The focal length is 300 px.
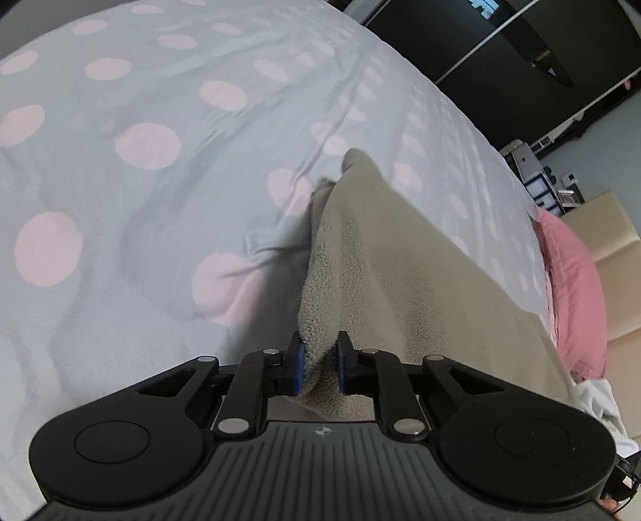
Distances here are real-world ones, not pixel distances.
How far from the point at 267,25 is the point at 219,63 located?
280 mm

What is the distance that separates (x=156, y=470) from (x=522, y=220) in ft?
4.153

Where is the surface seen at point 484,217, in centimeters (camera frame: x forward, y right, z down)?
(70.1, 42.7, -13.8)

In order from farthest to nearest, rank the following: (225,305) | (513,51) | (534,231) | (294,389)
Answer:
(513,51) → (534,231) → (225,305) → (294,389)

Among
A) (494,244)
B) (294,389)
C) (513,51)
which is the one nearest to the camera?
(294,389)

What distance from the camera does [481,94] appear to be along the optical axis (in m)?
1.715

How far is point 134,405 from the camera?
0.062 metres

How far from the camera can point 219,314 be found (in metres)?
0.246

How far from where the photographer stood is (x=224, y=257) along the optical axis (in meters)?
0.269

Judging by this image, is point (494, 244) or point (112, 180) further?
point (494, 244)

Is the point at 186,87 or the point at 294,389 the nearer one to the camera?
the point at 294,389

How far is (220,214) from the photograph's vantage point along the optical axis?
0.284m

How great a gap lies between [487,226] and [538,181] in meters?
1.176

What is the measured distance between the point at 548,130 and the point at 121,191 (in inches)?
103.38

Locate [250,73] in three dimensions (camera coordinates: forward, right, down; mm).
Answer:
(403, -117, -319)

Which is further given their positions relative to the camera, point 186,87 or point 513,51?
point 513,51

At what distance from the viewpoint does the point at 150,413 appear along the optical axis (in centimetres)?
6.1

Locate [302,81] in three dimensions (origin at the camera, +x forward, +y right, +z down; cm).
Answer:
(47.3, -3.7, -34.6)

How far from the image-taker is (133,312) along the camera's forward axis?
0.668 ft

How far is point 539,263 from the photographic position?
0.928 metres

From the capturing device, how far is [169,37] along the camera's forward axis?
0.338 meters

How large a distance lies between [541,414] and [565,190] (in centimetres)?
218.9

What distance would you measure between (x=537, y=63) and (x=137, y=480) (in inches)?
100.42
